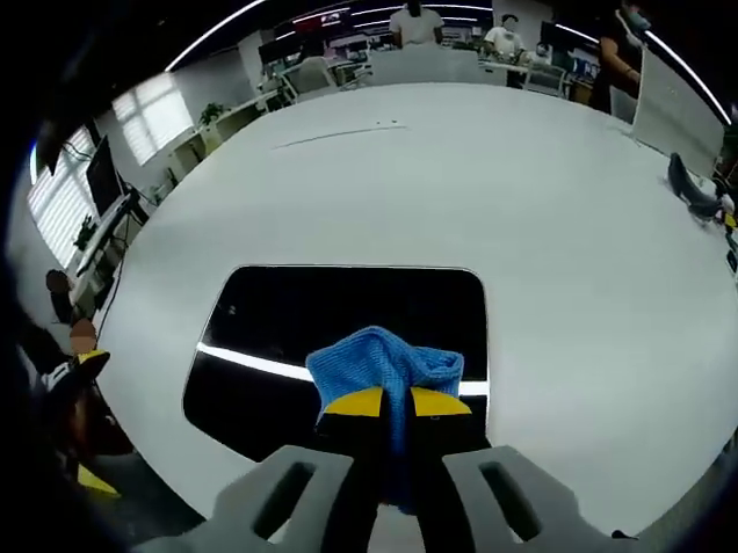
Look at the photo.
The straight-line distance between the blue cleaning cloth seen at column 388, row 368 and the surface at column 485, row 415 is 0.064 metres.
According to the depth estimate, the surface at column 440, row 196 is 0.238 metres from the camera.
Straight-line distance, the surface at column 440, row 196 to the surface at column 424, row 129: 0.223 metres.
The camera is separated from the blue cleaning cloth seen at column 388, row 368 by 0.110 metres.
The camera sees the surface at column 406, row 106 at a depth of 0.491 metres.
